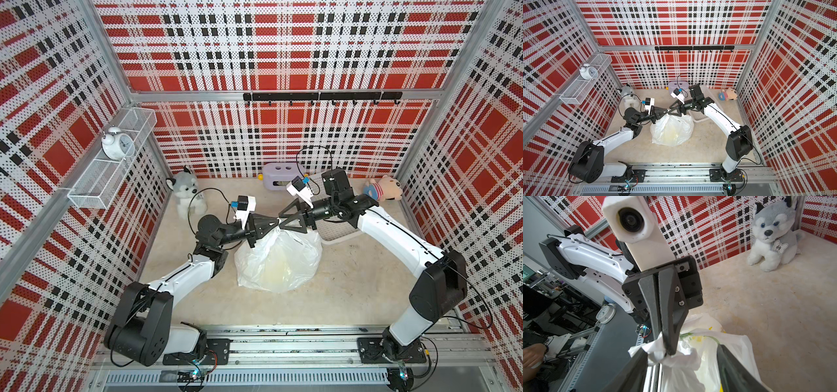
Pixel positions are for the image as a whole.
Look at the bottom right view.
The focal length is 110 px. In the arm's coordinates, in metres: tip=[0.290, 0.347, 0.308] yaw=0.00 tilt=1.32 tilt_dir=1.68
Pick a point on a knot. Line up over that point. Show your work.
Knot: pixel (658, 356)
Spot straight below the gripper: (681, 355)
Gap right in the picture ≈ -0.012 m
Gap up in the picture ≈ -0.005 m
Picture right, in the arm's axes = (cos(yaw), sin(yaw)) = (cos(0.00), sin(0.00)) = (1.000, 0.000)
Picture up, in the arm's axes = (-sin(yaw), cos(yaw)) = (0.000, 1.000)
Move = gap right × picture right + gap up × picture up = -0.012 × (1.000, 0.000) + (-0.005) × (0.000, 1.000) = (-0.012, -0.005) m
Goal = tip + move = (0.290, 0.347) + (-0.012, -0.005) = (0.278, 0.342) m
Length of the move = √((-0.012)² + (-0.005)²) = 0.013 m
Already lined up (within 0.02 m)? 0.013 < 0.02, so yes
